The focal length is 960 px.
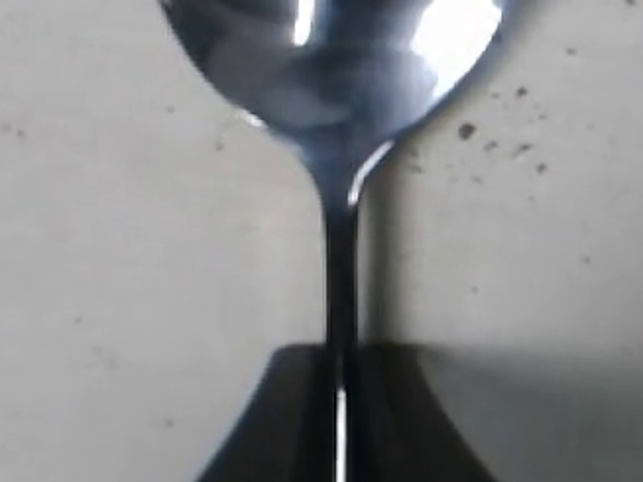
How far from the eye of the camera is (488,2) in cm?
9.9

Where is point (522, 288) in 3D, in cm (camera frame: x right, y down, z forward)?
(2.5, 0.6, 11.9)

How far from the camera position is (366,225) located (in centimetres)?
11.6

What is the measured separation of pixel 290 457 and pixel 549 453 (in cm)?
5.1

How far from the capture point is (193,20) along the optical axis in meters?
0.10

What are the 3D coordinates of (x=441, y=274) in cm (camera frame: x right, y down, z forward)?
(1.5, 0.4, 11.9)

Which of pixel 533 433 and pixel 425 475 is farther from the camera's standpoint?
pixel 533 433

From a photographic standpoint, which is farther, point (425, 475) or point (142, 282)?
point (142, 282)

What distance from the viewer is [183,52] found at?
0.334ft

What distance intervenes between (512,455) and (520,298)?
0.02 metres

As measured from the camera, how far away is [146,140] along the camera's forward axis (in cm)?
11.2

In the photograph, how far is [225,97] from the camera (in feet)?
0.34

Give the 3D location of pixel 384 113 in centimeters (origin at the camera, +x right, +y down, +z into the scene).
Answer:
(0.7, -1.4, 10.3)

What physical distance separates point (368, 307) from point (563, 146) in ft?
0.10

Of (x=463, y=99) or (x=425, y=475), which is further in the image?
(x=463, y=99)

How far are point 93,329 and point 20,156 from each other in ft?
0.08

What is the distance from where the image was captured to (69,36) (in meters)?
0.11

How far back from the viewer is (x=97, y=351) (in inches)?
4.86

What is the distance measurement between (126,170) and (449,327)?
0.04 meters

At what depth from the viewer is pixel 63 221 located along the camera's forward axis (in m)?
0.12
